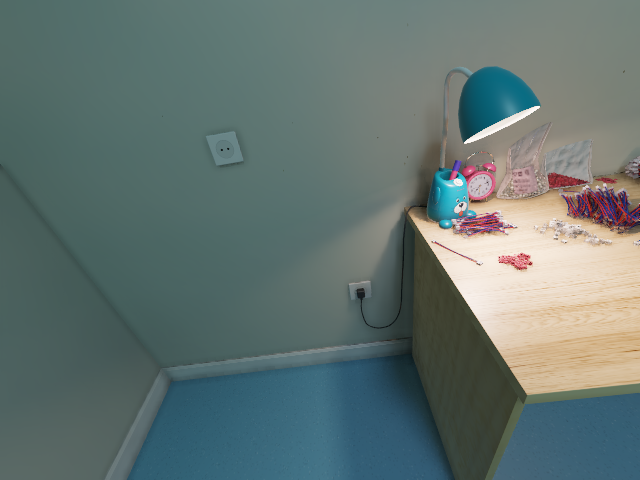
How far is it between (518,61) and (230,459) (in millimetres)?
1548

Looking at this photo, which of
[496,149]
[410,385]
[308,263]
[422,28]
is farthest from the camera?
[410,385]

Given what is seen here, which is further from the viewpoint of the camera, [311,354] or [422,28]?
[311,354]

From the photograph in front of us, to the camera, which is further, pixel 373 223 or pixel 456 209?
pixel 373 223

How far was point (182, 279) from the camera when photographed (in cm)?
102.6

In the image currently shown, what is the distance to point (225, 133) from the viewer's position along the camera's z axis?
2.456ft

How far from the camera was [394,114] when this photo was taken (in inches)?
29.10

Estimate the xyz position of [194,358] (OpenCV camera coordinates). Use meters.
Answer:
(-0.584, 0.551, 1.275)

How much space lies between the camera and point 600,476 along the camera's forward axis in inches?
32.56

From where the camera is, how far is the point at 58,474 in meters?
0.817

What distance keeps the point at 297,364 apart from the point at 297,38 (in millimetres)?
1243

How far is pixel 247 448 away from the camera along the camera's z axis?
104.5cm

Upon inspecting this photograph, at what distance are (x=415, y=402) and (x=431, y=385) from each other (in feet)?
0.495

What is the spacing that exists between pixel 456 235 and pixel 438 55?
0.445 metres

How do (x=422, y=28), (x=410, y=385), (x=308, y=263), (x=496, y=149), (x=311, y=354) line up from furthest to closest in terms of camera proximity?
1. (x=311, y=354)
2. (x=410, y=385)
3. (x=308, y=263)
4. (x=496, y=149)
5. (x=422, y=28)

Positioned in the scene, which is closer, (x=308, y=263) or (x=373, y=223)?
(x=373, y=223)

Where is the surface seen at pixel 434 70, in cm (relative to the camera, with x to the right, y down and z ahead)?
(28.7, -42.5, 68.7)

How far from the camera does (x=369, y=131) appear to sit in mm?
761

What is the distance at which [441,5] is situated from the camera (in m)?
0.621

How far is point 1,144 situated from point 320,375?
1340mm

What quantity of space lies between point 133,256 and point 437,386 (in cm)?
113.6

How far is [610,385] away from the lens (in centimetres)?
36.6

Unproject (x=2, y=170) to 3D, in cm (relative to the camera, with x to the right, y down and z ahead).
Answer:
(-91.6, -20.1, 79.1)
